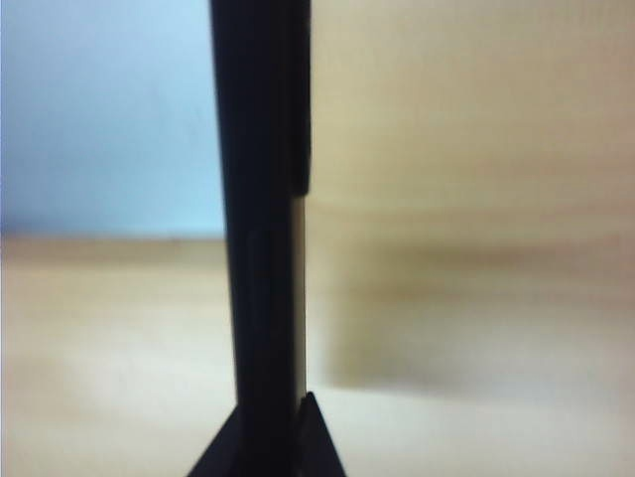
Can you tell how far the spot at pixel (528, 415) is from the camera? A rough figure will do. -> 7 inches
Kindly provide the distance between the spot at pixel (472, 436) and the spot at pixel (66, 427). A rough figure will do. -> 8 inches
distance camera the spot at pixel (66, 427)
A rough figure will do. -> 9 inches
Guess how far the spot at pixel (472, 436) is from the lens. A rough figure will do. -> 8 inches
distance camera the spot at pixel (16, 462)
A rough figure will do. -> 10 inches
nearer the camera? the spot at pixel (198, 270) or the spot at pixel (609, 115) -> the spot at pixel (609, 115)
